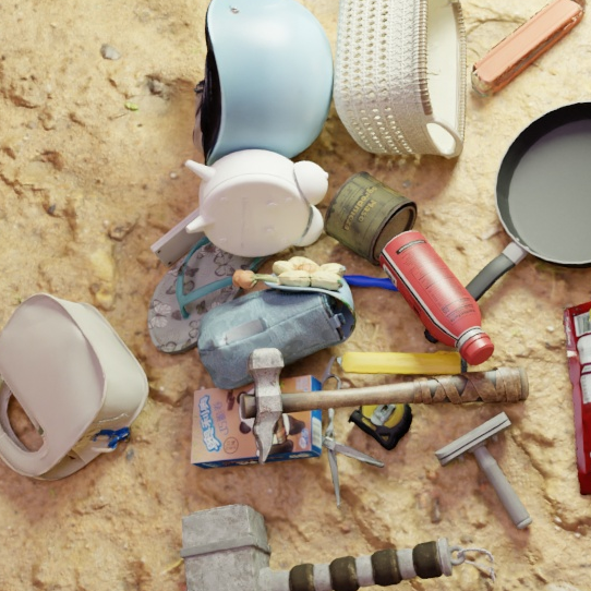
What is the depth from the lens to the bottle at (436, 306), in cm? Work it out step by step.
Opposite edges: (391, 238), (487, 359)
Actual span parallel to the image plane ≈ 17.4 cm
Span in the image = √((487 - 391)² + (359 - 238)²) = 154 px
Focal length ≈ 1000 px
Distance from the camera = focal length × actual span / span in the image = 1000 × 17.4 / 154 = 113.0 cm
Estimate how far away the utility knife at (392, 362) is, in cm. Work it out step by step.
Opposite edges: (338, 363), (461, 363)
Actual span parallel to the image plane ≈ 14.1 cm
Span in the image = 461 - 338 = 123 px
Distance from the camera = focal length × actual span / span in the image = 1000 × 14.1 / 123 = 114.6 cm
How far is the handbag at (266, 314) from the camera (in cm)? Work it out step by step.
Opposite edges: (197, 348), (347, 283)
Actual span parallel to the image plane ≈ 18.7 cm
Span in the image = √((347 - 197)² + (348 - 283)²) = 163 px
Distance from the camera = focal length × actual span / span in the image = 1000 × 18.7 / 163 = 114.7 cm
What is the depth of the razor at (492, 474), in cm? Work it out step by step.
Opposite edges: (468, 431), (526, 528)
Actual span parallel to the image plane ≈ 12.1 cm
Span in the image = √((526 - 468)² + (528 - 431)²) = 113 px
Distance from the camera = focal length × actual span / span in the image = 1000 × 12.1 / 113 = 107.1 cm
